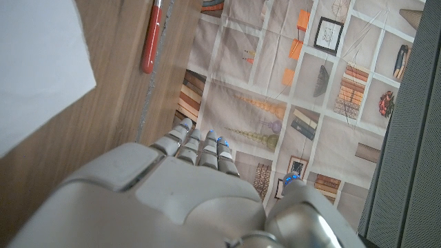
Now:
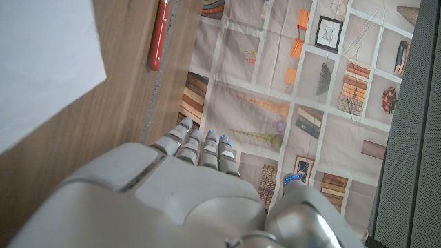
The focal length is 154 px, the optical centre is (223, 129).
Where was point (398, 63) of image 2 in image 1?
[397, 67]
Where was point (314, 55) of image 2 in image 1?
[313, 57]
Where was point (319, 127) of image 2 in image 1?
[314, 128]
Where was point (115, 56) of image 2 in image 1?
[105, 63]
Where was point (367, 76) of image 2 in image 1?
[365, 80]
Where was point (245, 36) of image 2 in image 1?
[244, 35]
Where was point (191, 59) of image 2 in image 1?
[190, 57]
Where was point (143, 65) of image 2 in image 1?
[136, 69]
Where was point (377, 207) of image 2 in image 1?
[371, 207]
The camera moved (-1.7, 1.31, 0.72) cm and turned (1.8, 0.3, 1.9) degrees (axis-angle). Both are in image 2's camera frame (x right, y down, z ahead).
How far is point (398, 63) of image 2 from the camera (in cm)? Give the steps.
Match in image 1: (397, 67)
Lens distortion: small, but non-square pixels can throw off triangulation
Estimated depth ≈ 61.4 cm
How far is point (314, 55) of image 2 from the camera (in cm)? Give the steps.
Match in image 1: (313, 57)
Lens distortion: small, but non-square pixels can throw off triangulation
Estimated depth ≈ 57.5 cm
